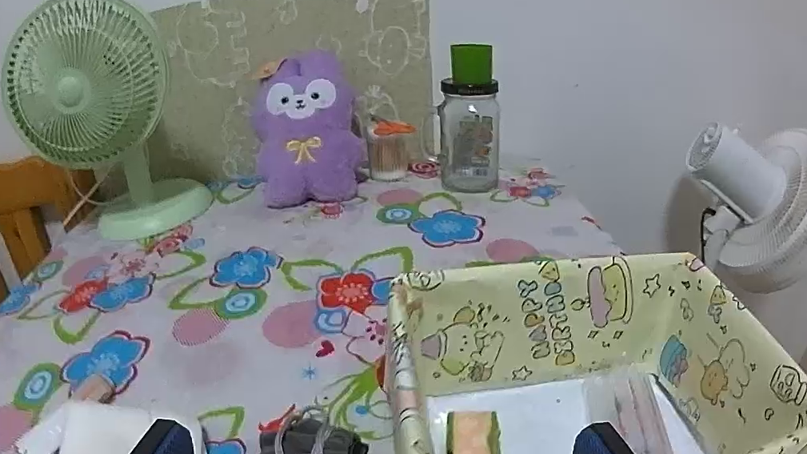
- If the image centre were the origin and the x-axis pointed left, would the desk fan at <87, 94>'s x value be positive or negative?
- positive
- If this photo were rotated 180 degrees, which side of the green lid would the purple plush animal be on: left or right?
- right
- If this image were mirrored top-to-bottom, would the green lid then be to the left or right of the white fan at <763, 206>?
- left
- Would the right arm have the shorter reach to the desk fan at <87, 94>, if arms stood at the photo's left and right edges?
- no
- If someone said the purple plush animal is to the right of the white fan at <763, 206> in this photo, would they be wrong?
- yes
